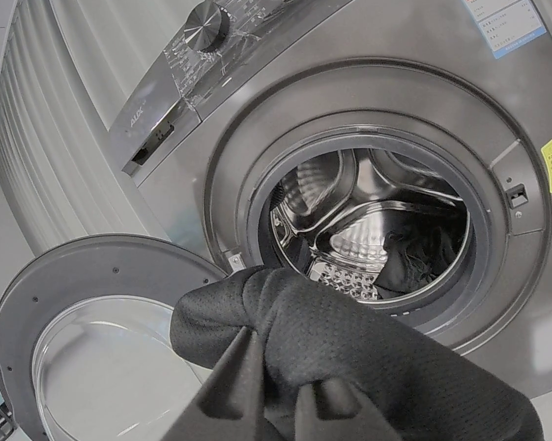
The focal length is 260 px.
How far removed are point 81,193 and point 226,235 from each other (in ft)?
5.199

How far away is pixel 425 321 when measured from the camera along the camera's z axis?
320 mm

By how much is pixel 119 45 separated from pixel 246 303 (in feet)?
4.218

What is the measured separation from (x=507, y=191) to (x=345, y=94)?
19.8 cm

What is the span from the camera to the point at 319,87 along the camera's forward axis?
0.237 meters

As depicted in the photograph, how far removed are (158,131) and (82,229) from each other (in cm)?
179.0

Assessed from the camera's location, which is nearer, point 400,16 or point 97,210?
point 400,16

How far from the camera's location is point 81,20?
861mm

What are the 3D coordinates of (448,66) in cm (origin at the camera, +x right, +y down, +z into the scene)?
(15.6, -13.3, 17.5)

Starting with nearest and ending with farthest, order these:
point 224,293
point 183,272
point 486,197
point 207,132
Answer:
point 224,293
point 486,197
point 207,132
point 183,272

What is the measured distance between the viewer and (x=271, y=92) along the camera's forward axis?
255 mm

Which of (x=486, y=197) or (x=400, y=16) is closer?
(x=400, y=16)

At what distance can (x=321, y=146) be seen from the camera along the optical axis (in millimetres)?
262

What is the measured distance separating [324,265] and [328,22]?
0.570m

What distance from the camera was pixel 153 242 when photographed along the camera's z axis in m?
0.351

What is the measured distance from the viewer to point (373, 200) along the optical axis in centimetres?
55.8

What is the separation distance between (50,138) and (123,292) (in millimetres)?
1821

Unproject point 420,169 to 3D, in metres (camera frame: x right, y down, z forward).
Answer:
(0.305, -0.101, 0.488)

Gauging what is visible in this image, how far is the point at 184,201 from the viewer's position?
1.256ft

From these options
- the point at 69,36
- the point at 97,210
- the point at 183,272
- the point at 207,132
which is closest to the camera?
the point at 207,132

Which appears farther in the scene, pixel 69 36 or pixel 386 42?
pixel 69 36

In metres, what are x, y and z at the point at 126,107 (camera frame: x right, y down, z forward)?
(-0.243, -0.176, 0.348)

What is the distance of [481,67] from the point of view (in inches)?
6.40
